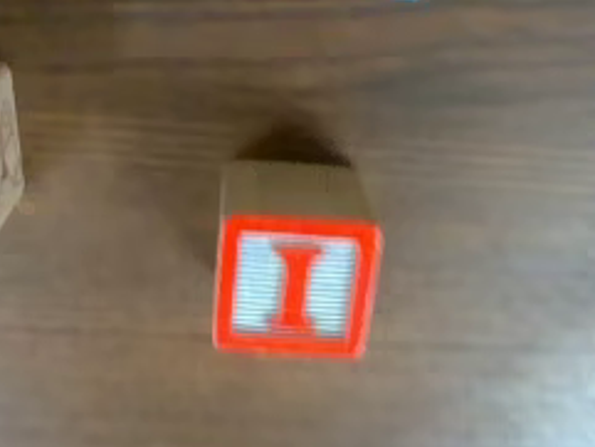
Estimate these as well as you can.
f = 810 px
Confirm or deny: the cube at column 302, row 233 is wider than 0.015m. yes
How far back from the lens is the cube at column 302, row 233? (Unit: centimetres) It's about 15.0cm away.
